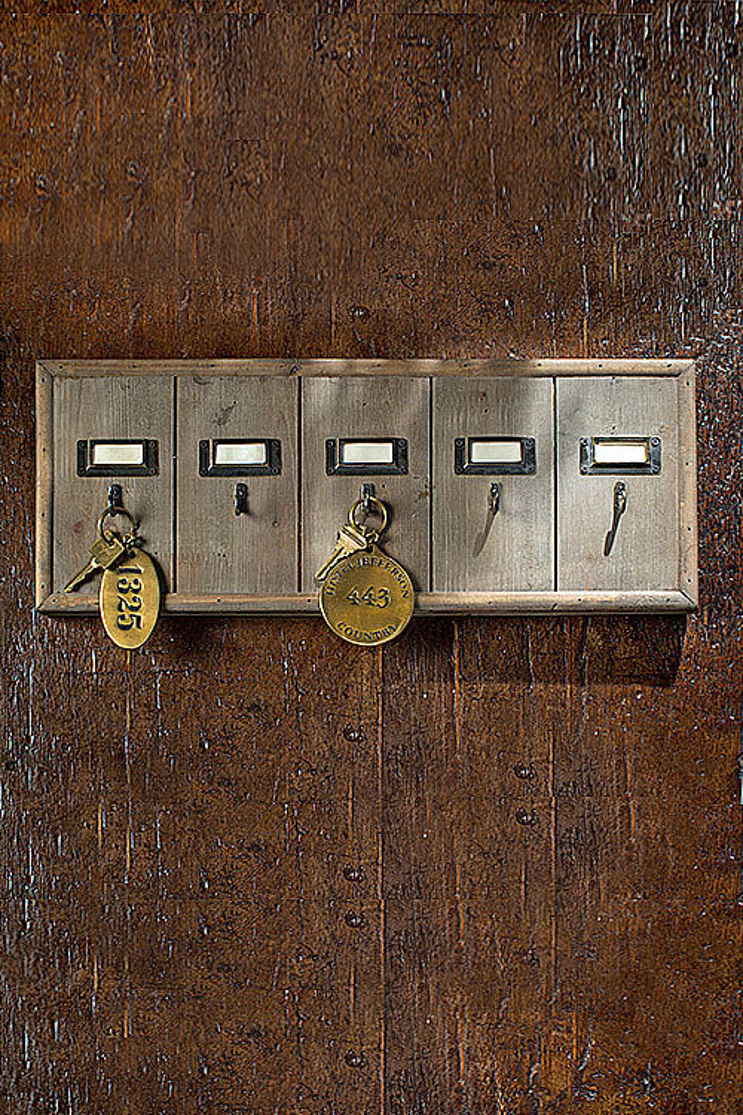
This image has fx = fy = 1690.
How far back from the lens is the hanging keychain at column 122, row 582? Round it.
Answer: 47 inches or so.
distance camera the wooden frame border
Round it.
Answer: About 47 inches from the camera.
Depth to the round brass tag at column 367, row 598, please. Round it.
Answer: Roughly 47 inches.
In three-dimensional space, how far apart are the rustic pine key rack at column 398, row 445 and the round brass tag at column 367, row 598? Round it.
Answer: I get 4 inches.
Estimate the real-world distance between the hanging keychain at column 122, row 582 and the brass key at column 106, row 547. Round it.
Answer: ~1 inch
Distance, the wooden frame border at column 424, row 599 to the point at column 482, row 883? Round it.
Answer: About 8 inches, straight-line.
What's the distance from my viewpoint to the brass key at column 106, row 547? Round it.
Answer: Its depth is about 47 inches.
